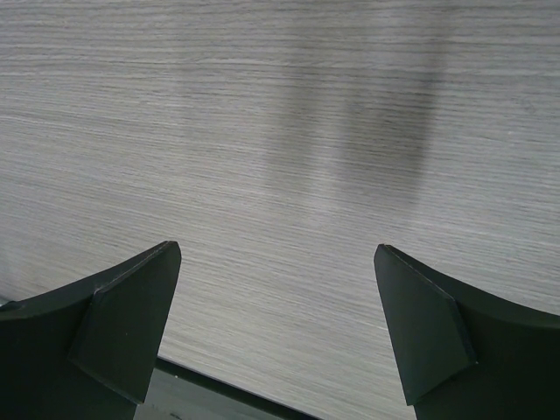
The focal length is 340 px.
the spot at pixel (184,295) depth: 301 mm
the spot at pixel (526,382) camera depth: 60 mm
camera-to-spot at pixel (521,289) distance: 197 mm
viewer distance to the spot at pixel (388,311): 131 mm
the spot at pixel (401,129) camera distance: 189 mm
